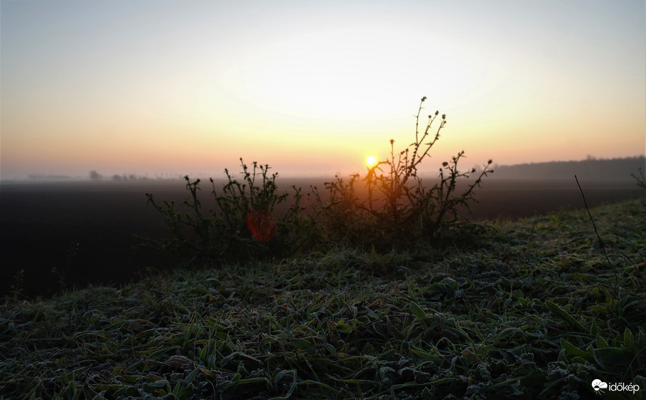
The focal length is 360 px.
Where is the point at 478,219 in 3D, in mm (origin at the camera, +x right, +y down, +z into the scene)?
(2824, 351, 6504)

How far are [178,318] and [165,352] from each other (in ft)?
1.45

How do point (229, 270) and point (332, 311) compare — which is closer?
point (332, 311)

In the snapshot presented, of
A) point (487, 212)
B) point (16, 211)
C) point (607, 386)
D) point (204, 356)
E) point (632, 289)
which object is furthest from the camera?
point (16, 211)

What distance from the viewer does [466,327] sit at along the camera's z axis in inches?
94.8

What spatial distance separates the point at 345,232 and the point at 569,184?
71.6 metres

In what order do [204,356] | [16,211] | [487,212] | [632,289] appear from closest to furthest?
[204,356] → [632,289] → [487,212] → [16,211]

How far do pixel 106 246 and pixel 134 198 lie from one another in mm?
25650

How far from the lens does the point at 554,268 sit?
353 centimetres

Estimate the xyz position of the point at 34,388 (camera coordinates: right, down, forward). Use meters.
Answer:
(-1.56, 1.02, 1.94)

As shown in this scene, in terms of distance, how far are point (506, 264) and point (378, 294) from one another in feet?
4.92

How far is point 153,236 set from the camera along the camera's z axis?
991cm

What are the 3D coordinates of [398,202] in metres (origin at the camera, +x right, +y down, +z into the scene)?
(1.07, 0.04, 5.09)

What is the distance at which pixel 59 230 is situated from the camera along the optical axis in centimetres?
1137

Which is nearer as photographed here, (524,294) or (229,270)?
(524,294)

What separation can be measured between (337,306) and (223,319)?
0.91m

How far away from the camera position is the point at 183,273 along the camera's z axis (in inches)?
178

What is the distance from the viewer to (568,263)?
358cm

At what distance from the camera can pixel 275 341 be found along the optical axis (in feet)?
7.56

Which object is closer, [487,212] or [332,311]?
[332,311]

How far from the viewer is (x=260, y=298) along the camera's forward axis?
3301 mm

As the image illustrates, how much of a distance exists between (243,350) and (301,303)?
0.82m

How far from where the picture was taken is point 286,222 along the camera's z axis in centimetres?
520
